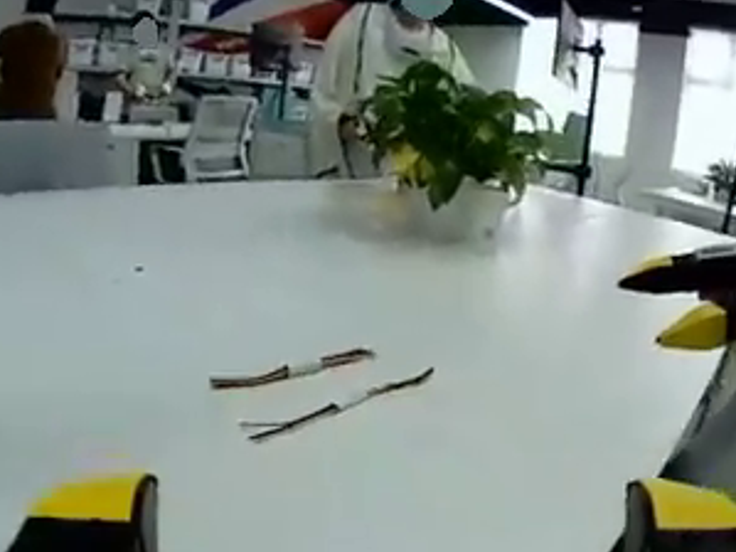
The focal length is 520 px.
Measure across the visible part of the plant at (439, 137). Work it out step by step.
Actual span ≈ 34.6 cm
Endpoints: (363, 110), (532, 171)
Span in the image = sqrt((532 - 363)^2 + (171 - 110)^2) = 180 px
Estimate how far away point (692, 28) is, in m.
4.57
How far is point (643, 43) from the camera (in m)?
5.03
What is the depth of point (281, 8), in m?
5.82
